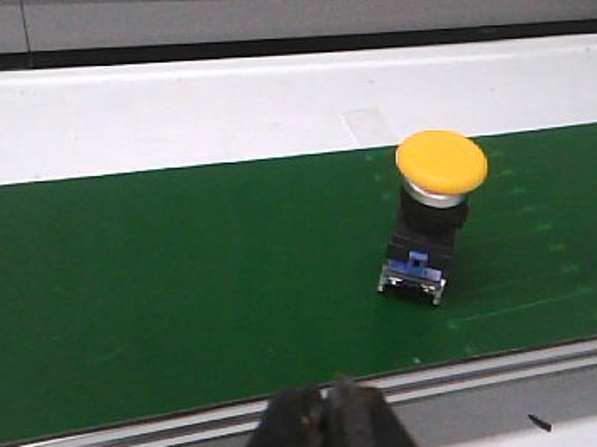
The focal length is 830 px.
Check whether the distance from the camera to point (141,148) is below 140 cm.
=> yes
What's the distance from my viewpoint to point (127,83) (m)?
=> 0.600 m
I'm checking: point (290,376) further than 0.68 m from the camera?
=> no
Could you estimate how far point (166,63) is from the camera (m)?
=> 0.622 m
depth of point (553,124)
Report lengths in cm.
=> 61.2 cm
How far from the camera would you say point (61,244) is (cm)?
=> 39.0 cm
